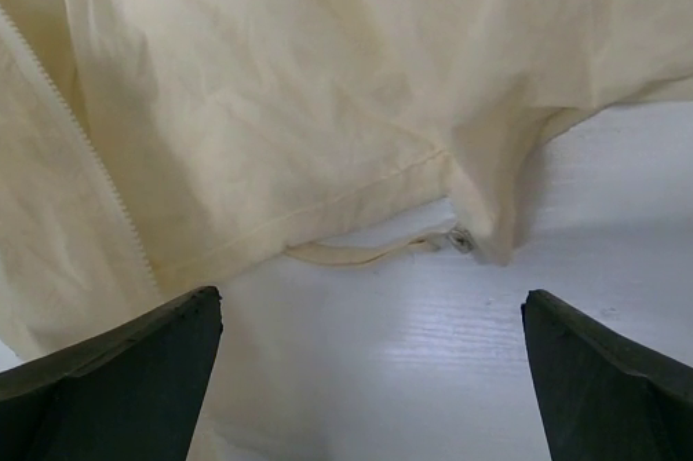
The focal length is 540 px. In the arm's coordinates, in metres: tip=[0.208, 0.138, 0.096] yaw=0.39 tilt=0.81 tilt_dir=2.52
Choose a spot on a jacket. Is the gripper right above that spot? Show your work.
Jacket: at (283, 70)
Going straight down, the gripper lands at: (473, 243)
Offset right in the picture ≈ -0.091 m
Offset up in the picture ≈ 0.069 m
Picture right, in the arm's axes = (cos(yaw), sin(yaw)) = (cos(0.39), sin(0.39)) = (0.925, 0.380)
Picture up, in the arm's axes = (-sin(yaw), cos(yaw)) = (-0.380, 0.925)
Move = offset right * picture right + offset up * picture up = -0.091 * (0.925, 0.380) + 0.069 * (-0.380, 0.925) = (-0.110, 0.029) m
Target = tip + move = (0.208, 0.138) + (-0.110, 0.029) = (0.098, 0.167) m
Distance to move = sqrt((-0.110)^2 + 0.029^2) = 0.114 m
Lined up (within 0.02 m)? 0.114 >= 0.02, so no
